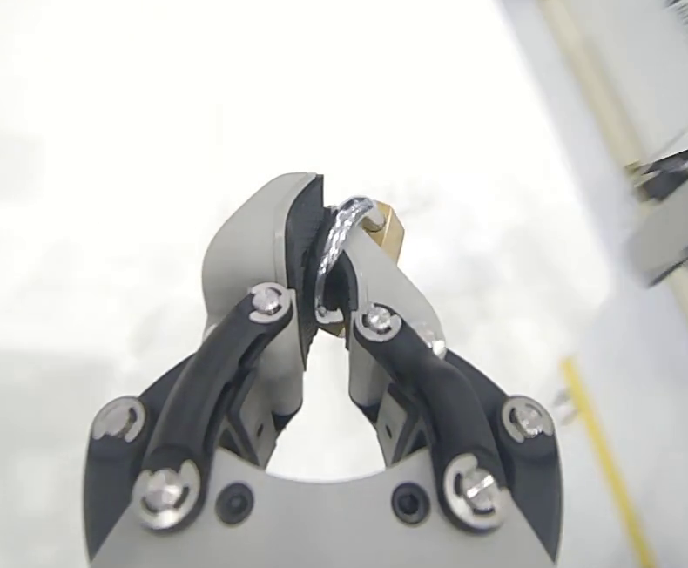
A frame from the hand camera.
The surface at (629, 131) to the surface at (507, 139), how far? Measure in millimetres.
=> 2778 mm
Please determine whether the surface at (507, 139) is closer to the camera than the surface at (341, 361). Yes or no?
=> No
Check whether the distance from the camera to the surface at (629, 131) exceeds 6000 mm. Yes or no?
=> No
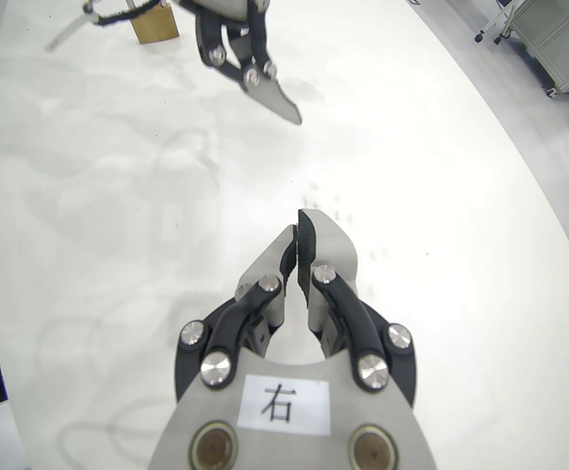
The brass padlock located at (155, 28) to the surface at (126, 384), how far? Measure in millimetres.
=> 336 mm
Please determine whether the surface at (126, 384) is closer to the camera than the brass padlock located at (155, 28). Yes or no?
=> Yes
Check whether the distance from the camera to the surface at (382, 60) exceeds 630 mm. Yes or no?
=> No
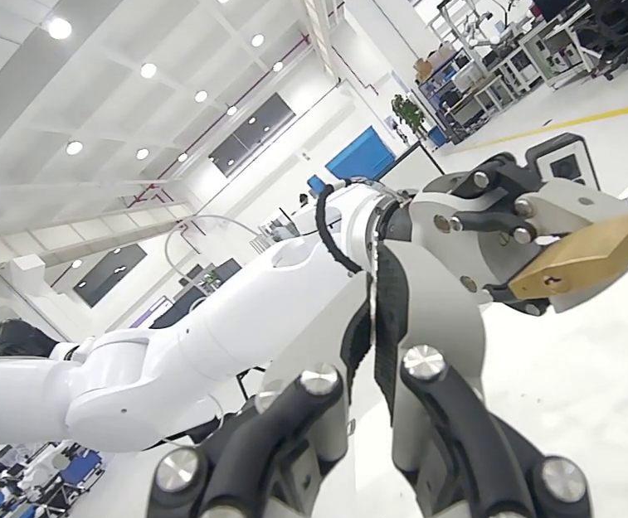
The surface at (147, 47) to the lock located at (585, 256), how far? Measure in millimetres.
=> 5795 mm
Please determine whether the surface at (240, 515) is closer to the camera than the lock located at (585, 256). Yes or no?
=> Yes
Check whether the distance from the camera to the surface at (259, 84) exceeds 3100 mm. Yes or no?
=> Yes
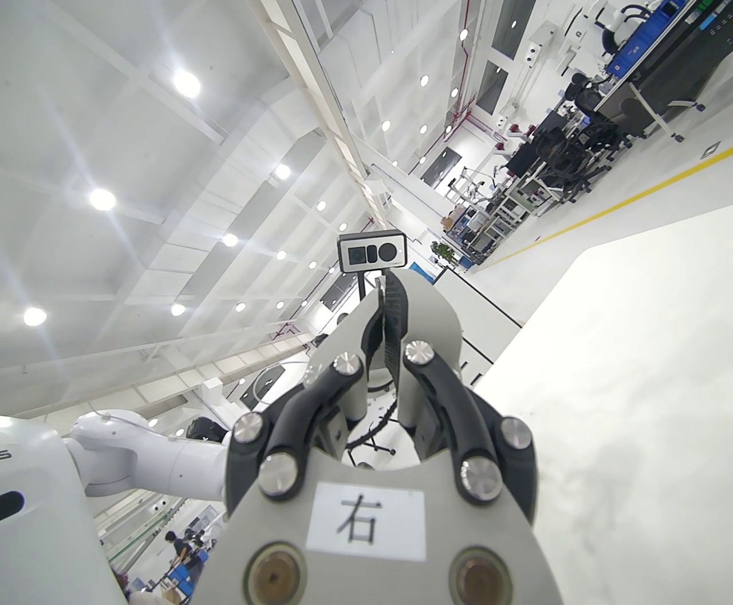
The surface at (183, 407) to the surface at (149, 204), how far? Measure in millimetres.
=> 4119 mm
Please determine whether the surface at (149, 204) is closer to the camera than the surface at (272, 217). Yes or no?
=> Yes
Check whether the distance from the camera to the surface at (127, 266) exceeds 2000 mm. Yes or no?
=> Yes
